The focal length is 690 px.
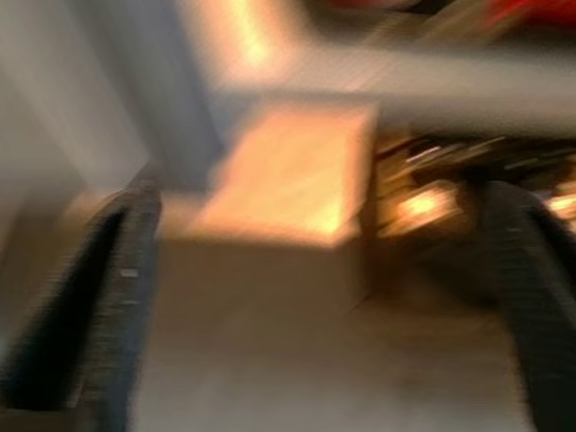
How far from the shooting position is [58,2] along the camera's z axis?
1.086 feet

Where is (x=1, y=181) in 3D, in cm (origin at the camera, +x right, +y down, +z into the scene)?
(-18.7, -2.3, 44.7)

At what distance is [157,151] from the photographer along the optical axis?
42.0 centimetres

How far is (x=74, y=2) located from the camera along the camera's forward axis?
1.085 ft

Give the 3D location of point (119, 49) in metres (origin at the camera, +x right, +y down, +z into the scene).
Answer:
(-0.087, -0.086, 0.356)

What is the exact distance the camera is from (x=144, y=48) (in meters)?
0.354

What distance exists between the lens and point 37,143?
1.367 feet

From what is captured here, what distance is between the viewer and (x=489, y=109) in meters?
0.450

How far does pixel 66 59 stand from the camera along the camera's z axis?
0.361 metres

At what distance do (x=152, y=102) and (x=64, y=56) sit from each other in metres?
0.053

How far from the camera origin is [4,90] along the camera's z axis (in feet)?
1.260

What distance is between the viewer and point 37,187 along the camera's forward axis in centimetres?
44.5

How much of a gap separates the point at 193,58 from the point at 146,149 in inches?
2.71

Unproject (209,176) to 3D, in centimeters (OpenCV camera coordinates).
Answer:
(-5.0, -2.5, 43.7)
